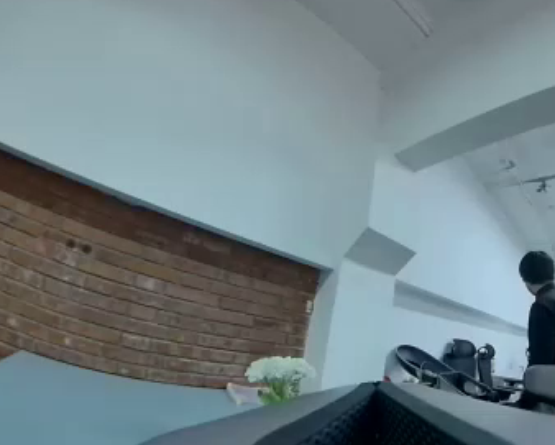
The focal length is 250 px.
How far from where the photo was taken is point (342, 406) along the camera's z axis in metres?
0.08

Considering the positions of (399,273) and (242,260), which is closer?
(242,260)

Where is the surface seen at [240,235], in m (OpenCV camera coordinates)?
(-0.156, 0.054, 1.097)

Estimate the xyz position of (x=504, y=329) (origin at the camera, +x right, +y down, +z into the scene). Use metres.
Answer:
(2.994, 1.430, 2.189)

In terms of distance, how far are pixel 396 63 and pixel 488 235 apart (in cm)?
209.0

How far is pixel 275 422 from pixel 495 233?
3.37 metres

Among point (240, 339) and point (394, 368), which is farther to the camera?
point (394, 368)

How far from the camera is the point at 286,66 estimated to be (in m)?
1.41

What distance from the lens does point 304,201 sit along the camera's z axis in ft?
4.12

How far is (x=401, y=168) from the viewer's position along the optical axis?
1331 mm

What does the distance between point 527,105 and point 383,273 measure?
1.14 m

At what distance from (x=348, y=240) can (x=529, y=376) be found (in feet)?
3.64

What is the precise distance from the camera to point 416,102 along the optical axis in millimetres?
1319

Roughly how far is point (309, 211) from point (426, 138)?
0.73 metres

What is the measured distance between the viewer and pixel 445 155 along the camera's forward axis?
3.817 feet

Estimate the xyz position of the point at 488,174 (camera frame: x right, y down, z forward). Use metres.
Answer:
(2.389, -0.675, 2.214)

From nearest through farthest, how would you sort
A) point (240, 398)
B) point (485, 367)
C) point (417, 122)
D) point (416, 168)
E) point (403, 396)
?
point (403, 396)
point (240, 398)
point (417, 122)
point (416, 168)
point (485, 367)

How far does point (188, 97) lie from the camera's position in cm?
112.8

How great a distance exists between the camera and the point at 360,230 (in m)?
1.16

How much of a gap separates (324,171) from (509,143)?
2213 millimetres

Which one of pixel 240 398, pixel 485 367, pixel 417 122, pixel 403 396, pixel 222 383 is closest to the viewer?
pixel 403 396

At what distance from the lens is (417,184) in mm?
1357

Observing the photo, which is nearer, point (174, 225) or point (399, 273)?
point (174, 225)
